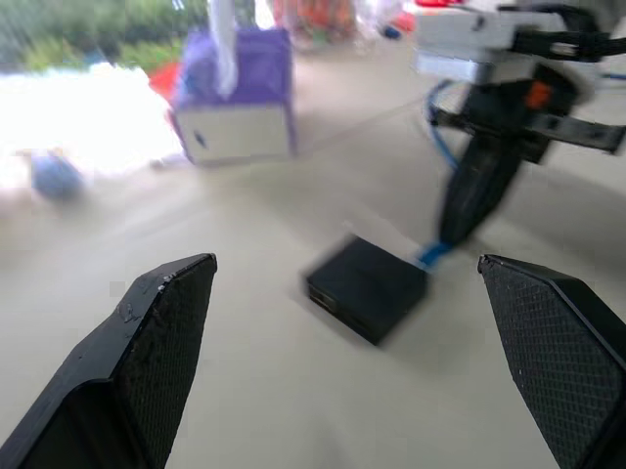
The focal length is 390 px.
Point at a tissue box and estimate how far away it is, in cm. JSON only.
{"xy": [245, 126], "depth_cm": 29.4}
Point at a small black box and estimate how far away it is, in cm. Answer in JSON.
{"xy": [364, 285], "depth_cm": 20.1}
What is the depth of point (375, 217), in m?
0.261
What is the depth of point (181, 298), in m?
0.078
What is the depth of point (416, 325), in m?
0.196
